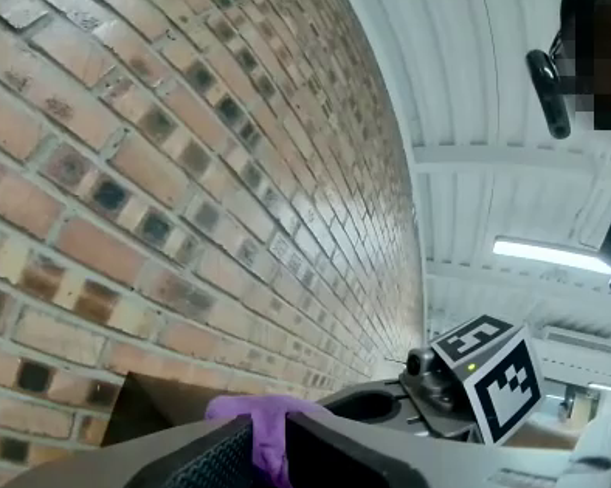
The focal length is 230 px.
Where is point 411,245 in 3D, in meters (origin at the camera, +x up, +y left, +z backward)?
(0.005, -0.799, -1.743)

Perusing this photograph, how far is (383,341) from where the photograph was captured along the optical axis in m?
1.393

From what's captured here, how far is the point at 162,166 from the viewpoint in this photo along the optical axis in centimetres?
28.7

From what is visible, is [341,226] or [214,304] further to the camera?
[341,226]

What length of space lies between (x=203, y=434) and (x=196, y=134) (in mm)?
383

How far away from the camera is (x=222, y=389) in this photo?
377mm

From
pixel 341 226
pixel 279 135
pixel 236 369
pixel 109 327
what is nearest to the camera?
pixel 109 327

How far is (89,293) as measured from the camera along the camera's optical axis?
0.676 ft

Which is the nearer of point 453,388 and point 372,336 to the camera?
point 453,388

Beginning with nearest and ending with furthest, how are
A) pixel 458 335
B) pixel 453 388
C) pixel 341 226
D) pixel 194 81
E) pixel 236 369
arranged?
1. pixel 453 388
2. pixel 458 335
3. pixel 194 81
4. pixel 236 369
5. pixel 341 226

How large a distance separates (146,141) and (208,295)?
0.250 meters

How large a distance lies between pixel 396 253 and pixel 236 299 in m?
1.151

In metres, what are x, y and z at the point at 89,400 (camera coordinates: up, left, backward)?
(-0.199, 0.284, -0.183)

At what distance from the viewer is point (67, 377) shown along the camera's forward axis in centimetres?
16.7

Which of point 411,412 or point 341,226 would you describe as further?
point 341,226

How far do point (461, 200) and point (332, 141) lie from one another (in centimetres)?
197.1

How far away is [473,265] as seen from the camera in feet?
8.964

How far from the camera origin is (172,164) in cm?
30.0

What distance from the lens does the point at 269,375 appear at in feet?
1.617

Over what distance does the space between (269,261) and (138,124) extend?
33.0 cm

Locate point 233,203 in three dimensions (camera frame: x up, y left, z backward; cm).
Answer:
(7.2, 12.2, -39.5)

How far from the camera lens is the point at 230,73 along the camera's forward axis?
0.373 meters

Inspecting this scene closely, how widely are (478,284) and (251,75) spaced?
328.9 cm
